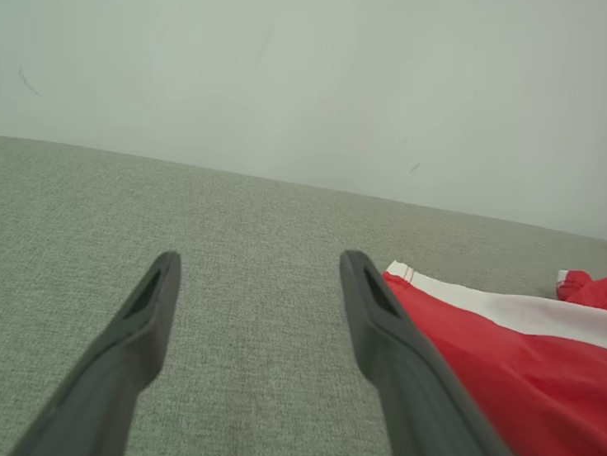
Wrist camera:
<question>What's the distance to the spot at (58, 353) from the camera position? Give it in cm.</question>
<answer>approx. 17.4 cm</answer>
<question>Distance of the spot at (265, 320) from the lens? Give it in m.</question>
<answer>approx. 0.228 m</answer>
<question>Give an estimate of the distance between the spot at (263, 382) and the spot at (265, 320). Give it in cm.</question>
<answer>approx. 4.3 cm</answer>
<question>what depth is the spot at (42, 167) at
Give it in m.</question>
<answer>approx. 0.327 m</answer>
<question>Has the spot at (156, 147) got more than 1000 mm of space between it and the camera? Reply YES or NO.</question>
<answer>NO</answer>
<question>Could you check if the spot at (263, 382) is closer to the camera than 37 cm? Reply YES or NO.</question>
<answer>YES</answer>
